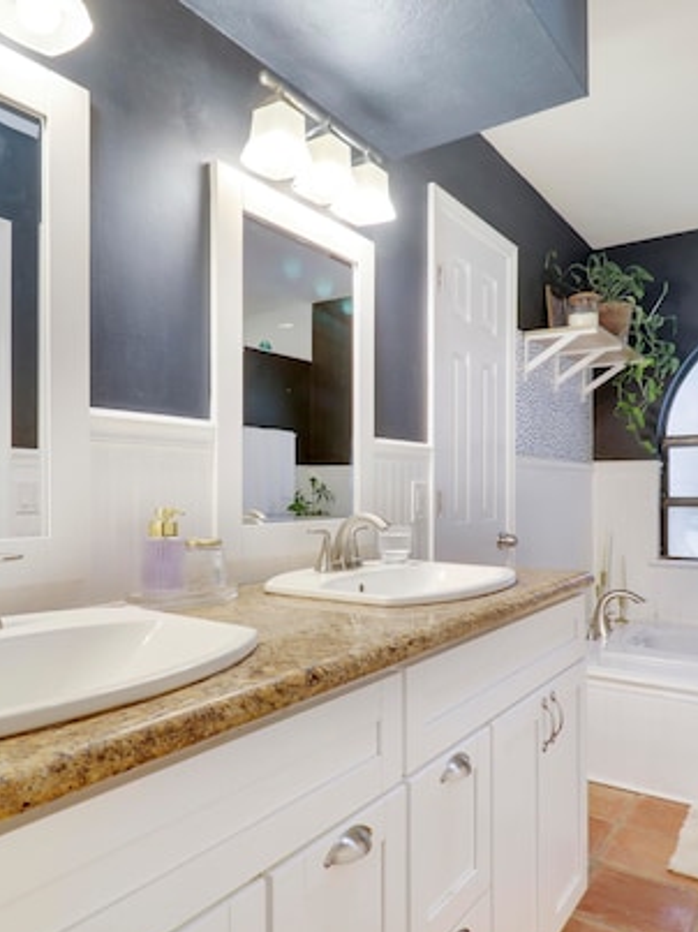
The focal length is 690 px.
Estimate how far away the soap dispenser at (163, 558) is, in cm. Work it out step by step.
Endpoints: (164, 507), (159, 598)
Real span ~ 16.9 cm
Span in pixels = sqrt((164 - 159)**2 + (598 - 507)**2) = 91 px
Distance from the camera = focal length * real span / span in pixels = 690 * 16.9 / 91 = 128.1 cm
